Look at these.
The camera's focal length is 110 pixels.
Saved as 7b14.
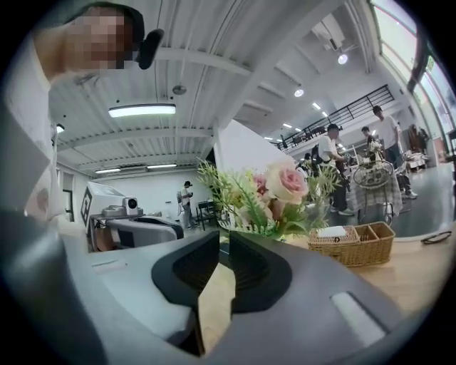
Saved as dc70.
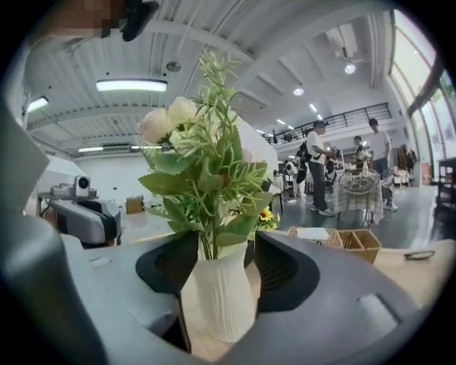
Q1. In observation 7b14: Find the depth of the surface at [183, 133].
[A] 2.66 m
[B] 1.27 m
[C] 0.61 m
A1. A

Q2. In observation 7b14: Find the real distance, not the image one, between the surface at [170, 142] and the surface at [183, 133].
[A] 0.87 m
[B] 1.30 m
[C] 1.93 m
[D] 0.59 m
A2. A

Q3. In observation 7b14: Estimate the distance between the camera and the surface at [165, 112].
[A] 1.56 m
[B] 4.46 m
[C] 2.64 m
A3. A

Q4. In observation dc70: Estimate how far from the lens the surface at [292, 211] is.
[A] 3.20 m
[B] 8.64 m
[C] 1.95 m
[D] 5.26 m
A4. C

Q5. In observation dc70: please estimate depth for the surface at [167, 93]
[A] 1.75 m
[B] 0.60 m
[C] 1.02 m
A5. A

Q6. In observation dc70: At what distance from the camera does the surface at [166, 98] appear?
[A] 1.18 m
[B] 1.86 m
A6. B

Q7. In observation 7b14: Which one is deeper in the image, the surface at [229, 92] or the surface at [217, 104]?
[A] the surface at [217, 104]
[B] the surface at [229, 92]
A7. A

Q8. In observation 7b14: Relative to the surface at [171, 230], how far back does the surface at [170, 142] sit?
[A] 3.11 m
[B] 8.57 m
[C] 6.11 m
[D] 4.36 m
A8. A

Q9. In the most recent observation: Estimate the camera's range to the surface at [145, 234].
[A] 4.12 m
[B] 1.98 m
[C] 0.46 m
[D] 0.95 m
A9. B

